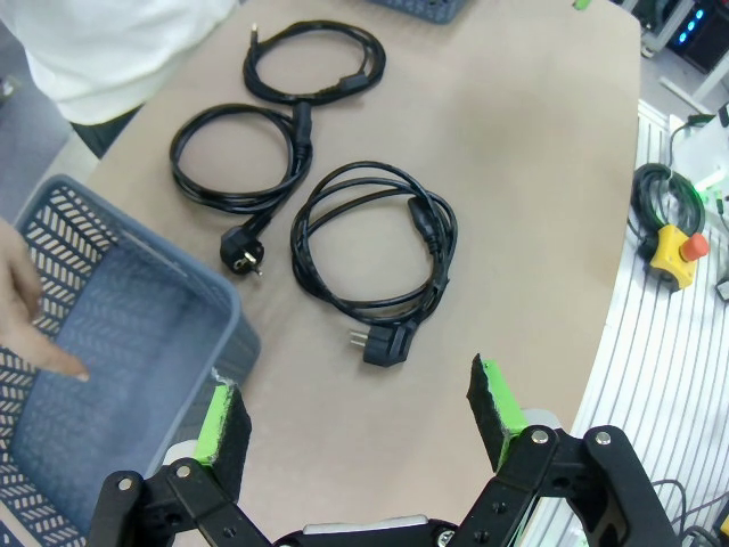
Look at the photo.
Tell me the distance from the viewpoint to the spot at (582,331). Measure in centimeters. 38.0 cm
How far is the spot at (210,116) from where the picture was taken (centimeters)? 42.9 cm
Range to the spot at (436,422) (centimeters)? 35.0 cm
